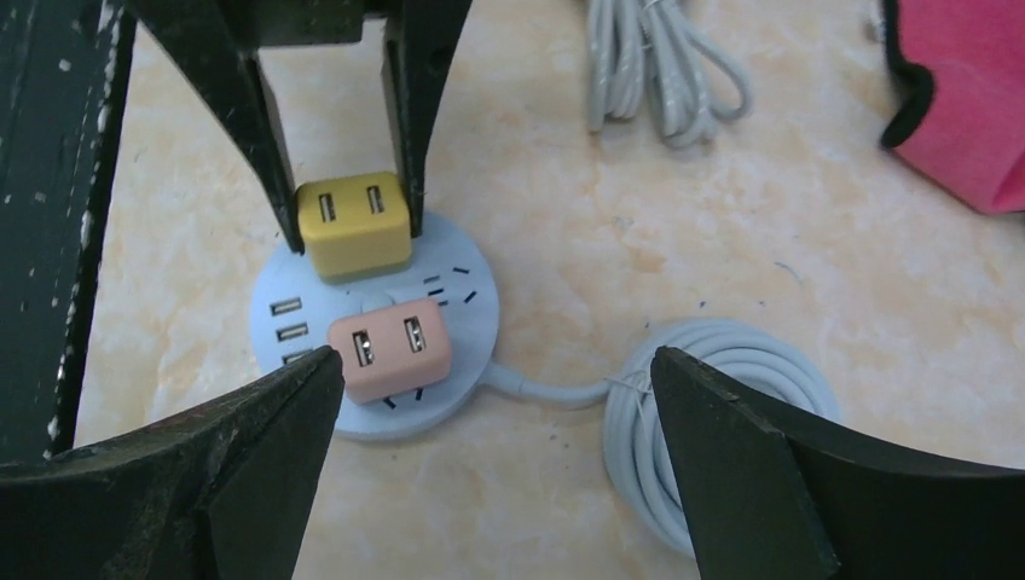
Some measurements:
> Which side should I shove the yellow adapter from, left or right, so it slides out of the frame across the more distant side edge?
Left.
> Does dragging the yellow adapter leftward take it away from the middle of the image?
Yes.
